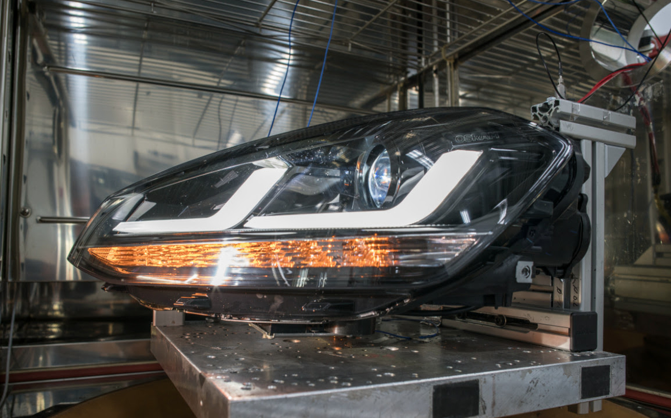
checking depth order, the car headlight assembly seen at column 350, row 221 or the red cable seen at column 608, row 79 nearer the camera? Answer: car headlight assembly
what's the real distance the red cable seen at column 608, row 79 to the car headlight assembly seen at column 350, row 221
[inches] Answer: 24.4
